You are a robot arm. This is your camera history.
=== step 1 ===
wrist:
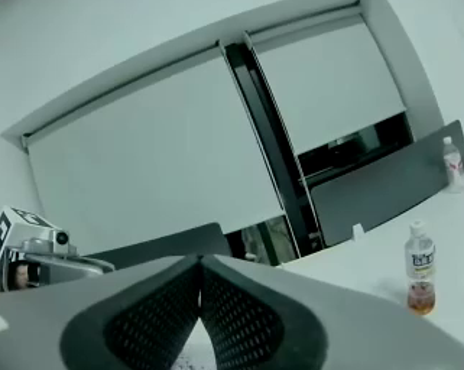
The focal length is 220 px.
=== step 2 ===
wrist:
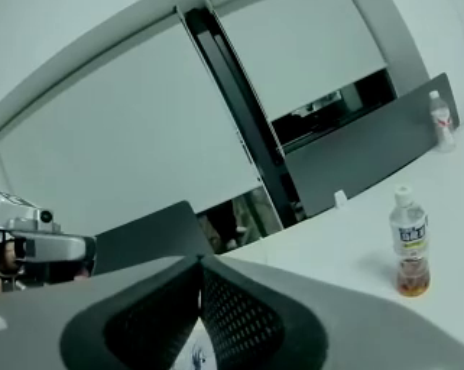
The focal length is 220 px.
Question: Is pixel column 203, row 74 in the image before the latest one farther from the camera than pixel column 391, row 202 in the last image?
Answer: yes

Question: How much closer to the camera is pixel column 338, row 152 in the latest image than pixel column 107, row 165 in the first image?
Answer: 10.6 inches

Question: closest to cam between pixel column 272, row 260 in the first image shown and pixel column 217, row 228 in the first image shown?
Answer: pixel column 217, row 228 in the first image shown

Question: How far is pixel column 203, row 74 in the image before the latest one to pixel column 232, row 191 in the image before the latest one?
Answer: 22.1 inches

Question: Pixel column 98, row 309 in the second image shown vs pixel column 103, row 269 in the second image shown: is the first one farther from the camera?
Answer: no

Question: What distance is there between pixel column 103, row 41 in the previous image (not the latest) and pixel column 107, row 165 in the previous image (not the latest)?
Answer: 23.9 inches

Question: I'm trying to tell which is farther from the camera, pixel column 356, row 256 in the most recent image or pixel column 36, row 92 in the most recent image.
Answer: pixel column 36, row 92 in the most recent image

